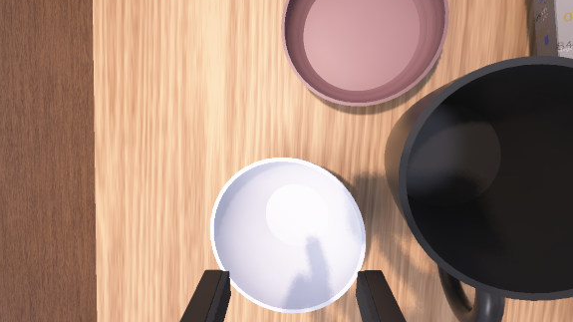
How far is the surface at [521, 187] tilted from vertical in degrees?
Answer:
Approximately 7°.
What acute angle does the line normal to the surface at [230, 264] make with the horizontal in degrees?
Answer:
Approximately 10°.
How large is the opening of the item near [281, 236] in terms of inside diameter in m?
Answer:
Approximately 0.09 m.
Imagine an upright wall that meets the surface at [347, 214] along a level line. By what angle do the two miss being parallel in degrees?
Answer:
Approximately 30°.
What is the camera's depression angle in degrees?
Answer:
Approximately 76°.
